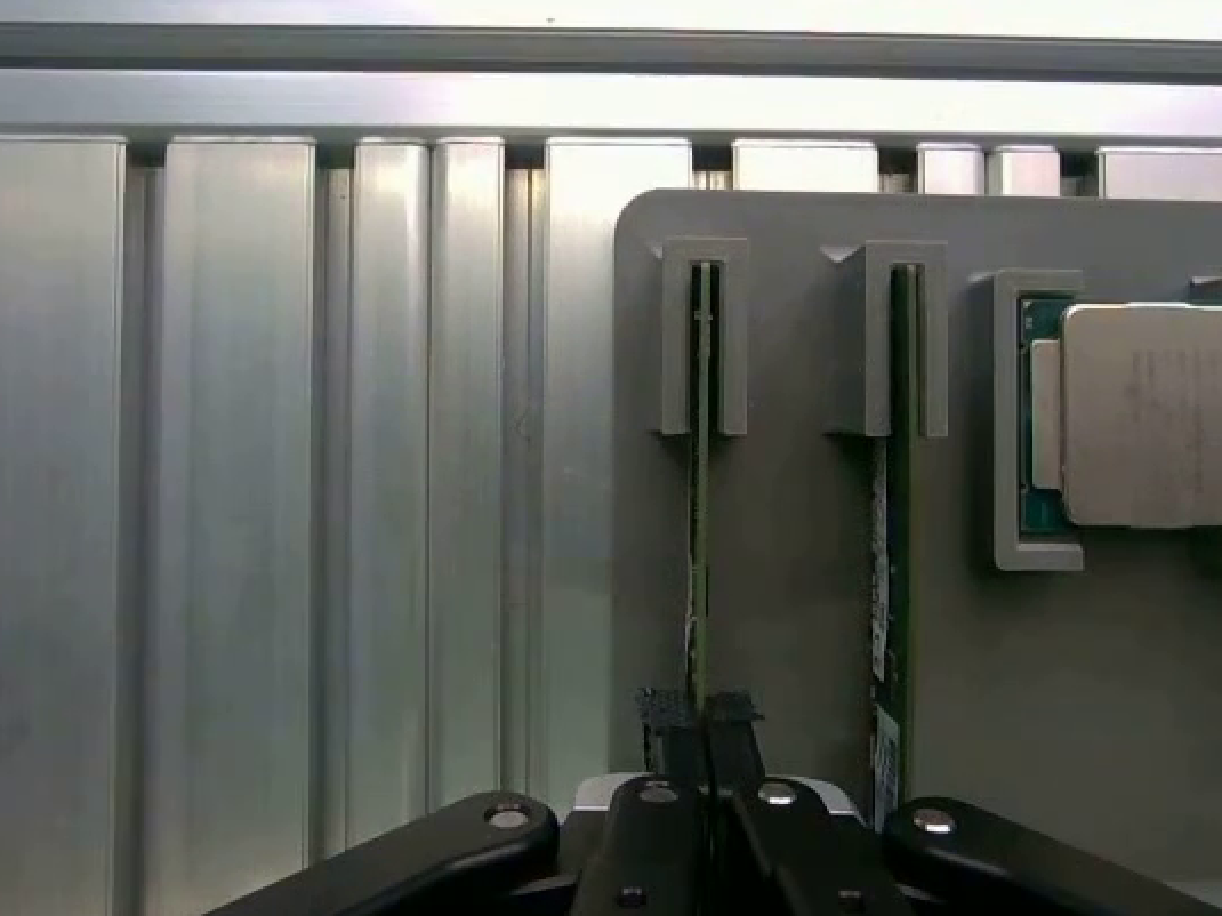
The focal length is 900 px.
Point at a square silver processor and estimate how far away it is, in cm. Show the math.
Position in the image: (1161, 414)
Edge pixels: (1160, 304), (1160, 528)
Apparent size = 528 - 304 = 224 px
True size: about 4.3 cm
Depth = focal length * true size / apparent size = 900 * 4.3 / 224 = 17.3 cm
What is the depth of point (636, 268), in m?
0.184
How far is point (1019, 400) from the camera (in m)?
0.173
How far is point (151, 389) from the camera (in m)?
0.187
